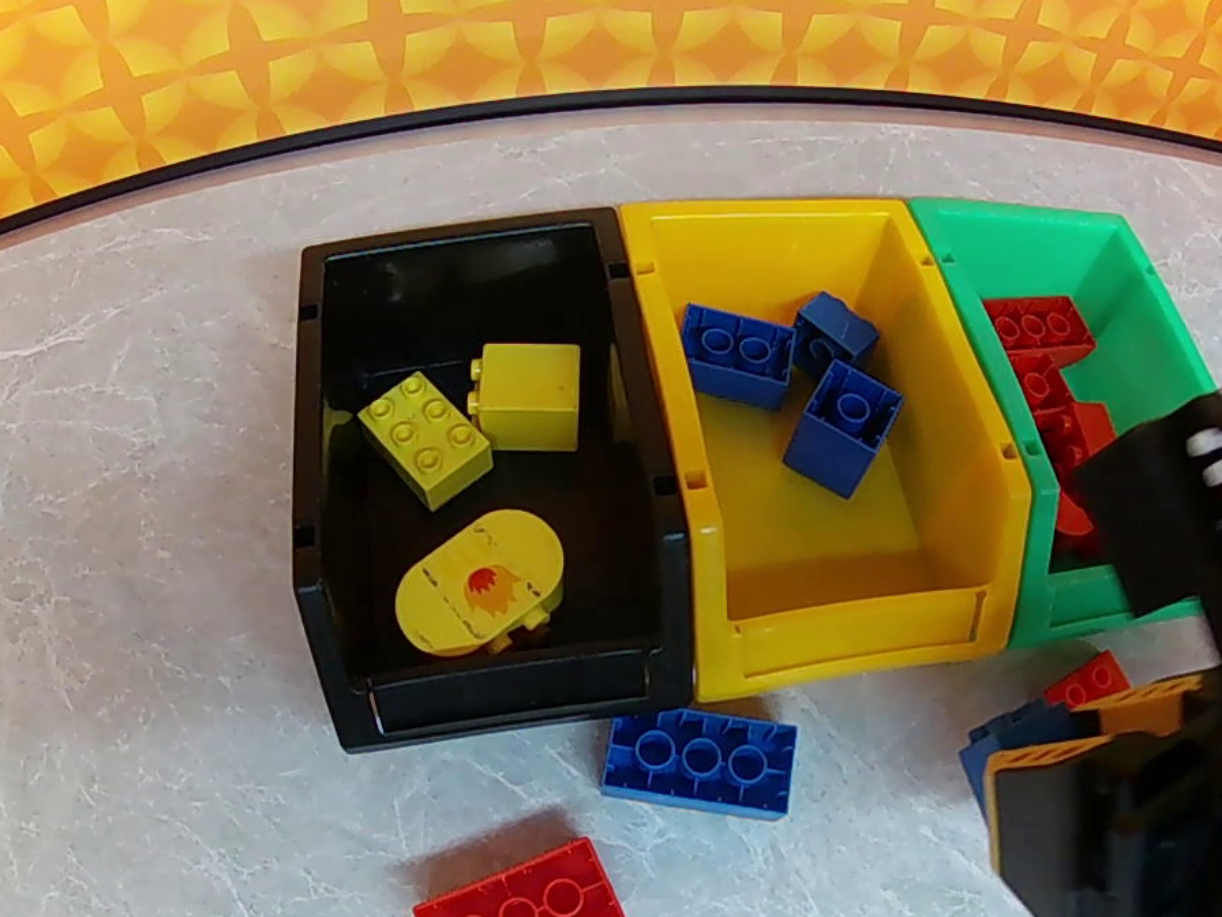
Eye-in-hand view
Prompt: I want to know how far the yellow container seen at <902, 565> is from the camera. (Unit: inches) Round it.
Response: Looks like 14 inches.

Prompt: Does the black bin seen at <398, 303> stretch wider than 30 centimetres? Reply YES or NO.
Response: NO

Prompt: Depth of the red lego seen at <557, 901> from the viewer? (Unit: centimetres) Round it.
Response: Approximately 29 centimetres.

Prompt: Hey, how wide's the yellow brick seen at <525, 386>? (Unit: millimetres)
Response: roughly 42 millimetres

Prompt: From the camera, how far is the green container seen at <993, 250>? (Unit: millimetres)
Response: Its depth is about 354 millimetres.

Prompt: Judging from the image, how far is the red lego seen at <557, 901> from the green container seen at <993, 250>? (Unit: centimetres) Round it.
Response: They're about 32 centimetres apart.

